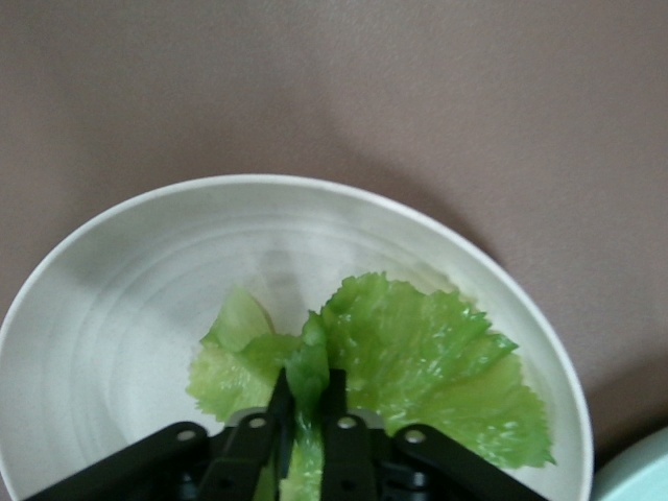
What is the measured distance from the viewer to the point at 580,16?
0.426ft

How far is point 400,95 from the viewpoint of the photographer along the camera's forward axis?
0.463ft

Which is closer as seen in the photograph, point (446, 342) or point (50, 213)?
point (446, 342)

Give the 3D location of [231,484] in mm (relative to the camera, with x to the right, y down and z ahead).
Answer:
(-23, 49, 85)

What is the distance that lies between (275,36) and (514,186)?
0.328 ft

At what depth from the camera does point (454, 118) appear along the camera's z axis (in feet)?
0.465

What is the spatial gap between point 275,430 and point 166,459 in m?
0.032

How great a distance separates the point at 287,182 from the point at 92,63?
0.095 metres

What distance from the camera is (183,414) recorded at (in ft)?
0.586

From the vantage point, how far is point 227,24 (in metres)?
0.140

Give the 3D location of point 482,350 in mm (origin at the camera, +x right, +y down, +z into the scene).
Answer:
(50, 33, 140)

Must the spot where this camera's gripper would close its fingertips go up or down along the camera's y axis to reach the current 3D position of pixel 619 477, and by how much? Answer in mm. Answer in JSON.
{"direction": "down", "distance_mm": 21}

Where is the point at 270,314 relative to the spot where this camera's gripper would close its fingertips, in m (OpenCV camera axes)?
(-0.016, -0.038, -0.003)

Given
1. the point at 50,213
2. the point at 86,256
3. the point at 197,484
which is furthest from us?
the point at 50,213

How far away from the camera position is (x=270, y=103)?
0.146 m

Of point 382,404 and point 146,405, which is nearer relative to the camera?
point 382,404

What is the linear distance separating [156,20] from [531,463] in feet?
0.676

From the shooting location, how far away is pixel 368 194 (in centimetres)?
11.5

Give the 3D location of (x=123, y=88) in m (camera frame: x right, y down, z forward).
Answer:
(-0.079, -0.062, 0.149)

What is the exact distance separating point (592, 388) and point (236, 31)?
0.639 feet

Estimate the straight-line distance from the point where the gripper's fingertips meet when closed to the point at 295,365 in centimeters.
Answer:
4.0

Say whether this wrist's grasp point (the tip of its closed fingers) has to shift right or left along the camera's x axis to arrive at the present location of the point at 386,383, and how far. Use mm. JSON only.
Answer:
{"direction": "right", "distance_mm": 28}

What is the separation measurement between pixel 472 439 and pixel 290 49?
15.1cm

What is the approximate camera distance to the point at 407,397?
0.143 metres

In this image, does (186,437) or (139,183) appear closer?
(186,437)

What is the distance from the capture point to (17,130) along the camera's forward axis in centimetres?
15.7

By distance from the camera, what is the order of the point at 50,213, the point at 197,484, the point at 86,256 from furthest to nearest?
the point at 50,213 → the point at 86,256 → the point at 197,484
